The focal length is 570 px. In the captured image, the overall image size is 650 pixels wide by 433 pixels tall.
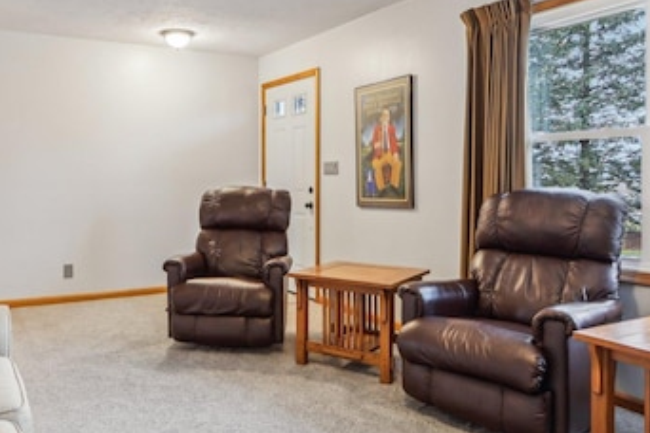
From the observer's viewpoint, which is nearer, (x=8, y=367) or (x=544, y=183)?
(x=8, y=367)

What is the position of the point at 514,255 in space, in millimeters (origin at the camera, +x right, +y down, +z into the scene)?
(964, 193, 3192)

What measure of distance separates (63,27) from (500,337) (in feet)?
13.6

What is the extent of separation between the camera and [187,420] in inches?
105

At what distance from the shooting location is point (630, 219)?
10.5ft

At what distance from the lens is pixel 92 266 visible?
200 inches

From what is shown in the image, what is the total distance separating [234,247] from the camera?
4.15m

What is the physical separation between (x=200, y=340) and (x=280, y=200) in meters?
1.20

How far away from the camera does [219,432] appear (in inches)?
101

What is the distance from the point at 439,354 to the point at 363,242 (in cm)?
213

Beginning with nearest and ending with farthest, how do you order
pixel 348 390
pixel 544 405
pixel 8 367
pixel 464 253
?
pixel 8 367
pixel 544 405
pixel 348 390
pixel 464 253

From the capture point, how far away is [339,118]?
16.4ft

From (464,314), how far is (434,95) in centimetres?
165

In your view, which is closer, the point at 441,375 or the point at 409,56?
the point at 441,375

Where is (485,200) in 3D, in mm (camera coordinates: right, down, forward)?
(904, -105, 3481)

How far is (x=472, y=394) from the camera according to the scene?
2671 millimetres

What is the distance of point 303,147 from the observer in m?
5.48

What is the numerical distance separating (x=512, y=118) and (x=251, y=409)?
217 cm

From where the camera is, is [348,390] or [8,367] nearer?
[8,367]

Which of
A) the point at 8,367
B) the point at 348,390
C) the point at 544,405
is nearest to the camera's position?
the point at 8,367

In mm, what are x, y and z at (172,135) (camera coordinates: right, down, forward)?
(-1553, -815, 5528)

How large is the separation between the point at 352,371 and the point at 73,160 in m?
3.22

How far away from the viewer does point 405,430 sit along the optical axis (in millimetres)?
2703
